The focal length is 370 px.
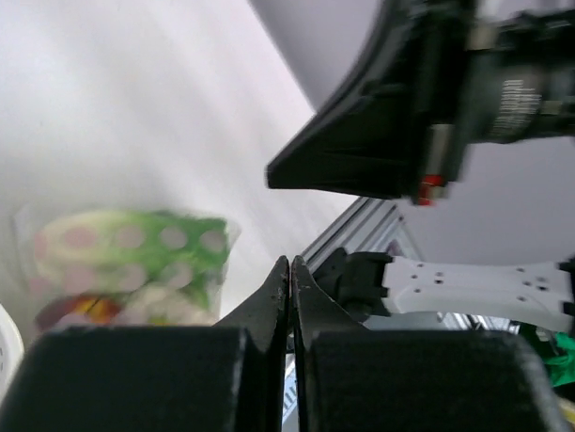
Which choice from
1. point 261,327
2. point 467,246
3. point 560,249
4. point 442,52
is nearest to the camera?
point 261,327

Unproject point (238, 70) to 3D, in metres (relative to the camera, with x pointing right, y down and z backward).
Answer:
(-0.080, -0.236, -0.593)

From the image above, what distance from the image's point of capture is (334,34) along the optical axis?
0.67 meters

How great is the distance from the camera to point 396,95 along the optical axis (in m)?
0.17

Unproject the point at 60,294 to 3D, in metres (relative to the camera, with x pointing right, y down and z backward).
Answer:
(-0.217, 0.074, -0.351)

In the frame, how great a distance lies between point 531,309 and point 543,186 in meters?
0.33

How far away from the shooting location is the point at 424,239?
31.41 inches

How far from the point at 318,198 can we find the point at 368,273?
0.667 feet

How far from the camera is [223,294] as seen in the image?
49.1 centimetres

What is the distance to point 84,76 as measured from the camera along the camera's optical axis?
1.443 ft

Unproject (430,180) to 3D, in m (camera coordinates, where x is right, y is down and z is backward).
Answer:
(0.072, -0.018, -0.184)

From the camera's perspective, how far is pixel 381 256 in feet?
1.59

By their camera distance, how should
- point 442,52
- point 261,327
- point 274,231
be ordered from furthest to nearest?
1. point 274,231
2. point 442,52
3. point 261,327

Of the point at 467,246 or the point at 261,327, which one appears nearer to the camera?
the point at 261,327

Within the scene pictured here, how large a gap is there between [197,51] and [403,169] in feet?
1.53

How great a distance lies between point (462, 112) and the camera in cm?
16.2

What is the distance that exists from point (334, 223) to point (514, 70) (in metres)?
0.51

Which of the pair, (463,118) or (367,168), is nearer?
(463,118)

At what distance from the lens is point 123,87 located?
0.47 metres

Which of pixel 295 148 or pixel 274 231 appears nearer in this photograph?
pixel 295 148

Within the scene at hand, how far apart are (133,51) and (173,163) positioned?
0.517 ft

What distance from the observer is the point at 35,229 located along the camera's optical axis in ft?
1.23

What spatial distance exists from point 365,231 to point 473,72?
22.15 inches
